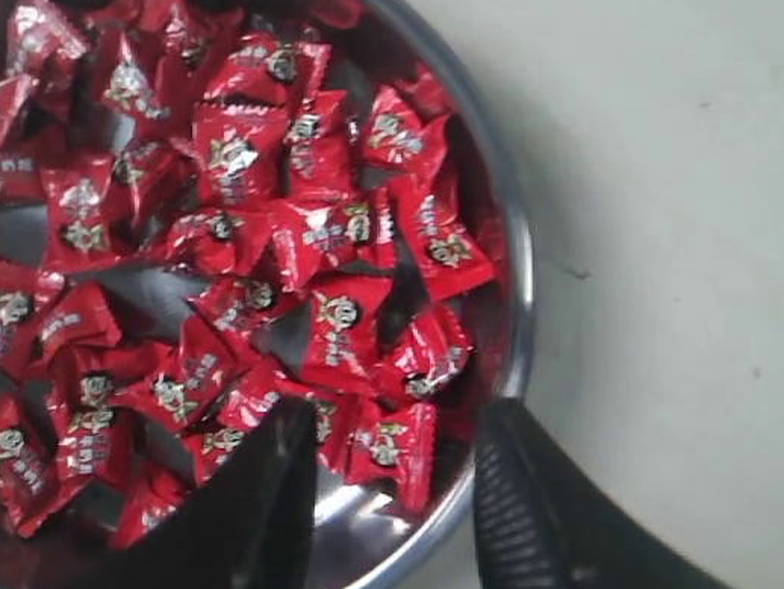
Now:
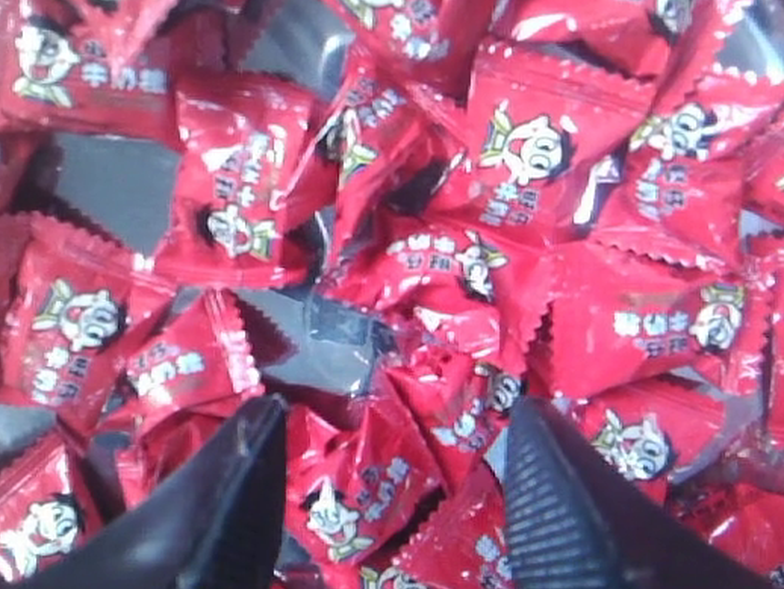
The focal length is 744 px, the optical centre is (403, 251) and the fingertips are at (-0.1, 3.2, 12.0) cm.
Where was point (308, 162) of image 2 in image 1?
[108, 184]
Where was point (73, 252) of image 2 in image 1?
out of view
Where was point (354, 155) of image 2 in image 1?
[131, 175]
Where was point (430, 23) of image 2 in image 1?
[154, 99]
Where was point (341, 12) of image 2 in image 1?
[113, 106]
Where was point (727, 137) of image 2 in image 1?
[324, 124]
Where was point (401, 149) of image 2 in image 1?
[161, 168]
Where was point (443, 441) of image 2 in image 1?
[221, 327]
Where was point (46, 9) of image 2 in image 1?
out of view
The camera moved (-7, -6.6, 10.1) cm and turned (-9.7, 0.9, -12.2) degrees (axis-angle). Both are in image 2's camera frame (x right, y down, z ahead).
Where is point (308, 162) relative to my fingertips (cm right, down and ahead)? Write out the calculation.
Match in image 1: (108, 184)
Lens distortion: small
Corrected for the turn = (108, 184) rotated by (9.7, -0.9, 12.2) degrees = (119, -12)
Disparity in x = 119 − 308 = -189 px
Pixels from centre = 119 − 403 = -284 px
Depth = (focal length × move right − pixels from centre × move ahead) / disparity = (744 × (-7) − (-284) × 10.1) / (-189) = (-5208 − (-2868.4)) / (-189) = -2339.6 / (-189) = 12.4 cm
Right of the camera = (x − centre x) × depth / focal length = (308 − 403) × 12.4 / 744 = -1.6 cm
Down from the camera = (y − centre y) × depth / focal length = (162 − 251) × 12.4 / 744 = -1.5 cm
From the fingertips = (right, down, depth) − fingertips = (-1.6, -1.5, 12.4) − (-0.1, 3.2, 12.0) = (-1.5, -4.7, 0.4) cm
If I closed now, would that point be between the fingertips? no
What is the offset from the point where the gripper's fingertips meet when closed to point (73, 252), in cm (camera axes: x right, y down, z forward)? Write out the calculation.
Match in image 1: out of view, so can't triangulate
Estimated depth ≈ 15.1 cm
Right of the camera = (x − centre x) × depth / focal length = (73 − 403) × 15.1 / 744 = -6.7 cm
Down from the camera = (y − centre y) × depth / focal length = (252 − 251) × 15.1 / 744 = 0.0 cm
From the fingertips = (right, down, depth) − fingertips = (-6.7, 0.0, 15.1) − (-0.1, 3.2, 12.0) = (-6.6, -3.2, 3.1) cm
If I closed now, would that point be between the fingertips? no
